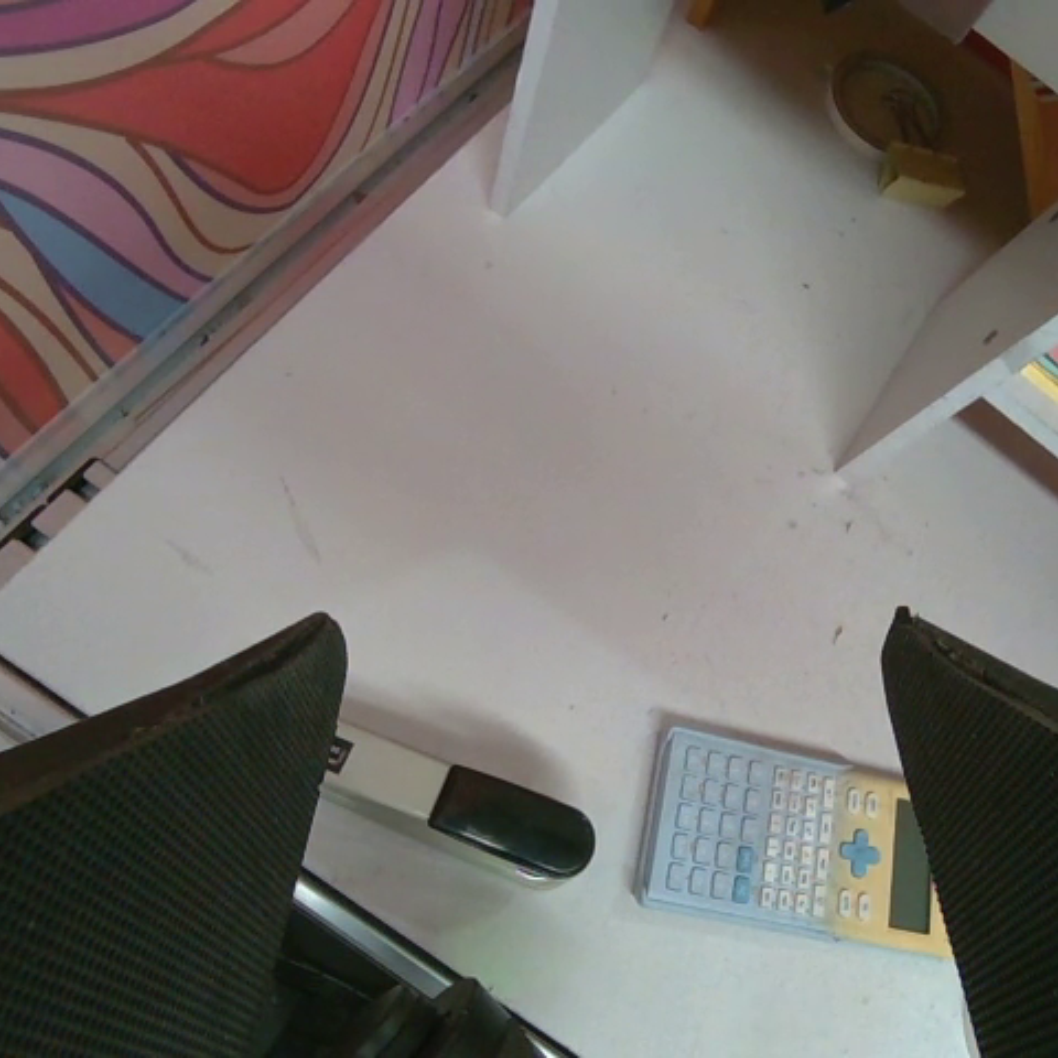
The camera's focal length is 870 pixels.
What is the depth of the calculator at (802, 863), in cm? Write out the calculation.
Actual size ~ 7.9 cm
Edge pixels: (791, 929), (821, 758)
Size in the image = sqrt((821 - 791)**2 + (929 - 758)**2) = 174 px
Depth = focal length * actual size / size in the image = 870 * 7.9 / 174 = 39.5 cm
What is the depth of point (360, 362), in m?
0.434
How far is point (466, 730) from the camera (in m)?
0.393
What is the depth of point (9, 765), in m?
0.082
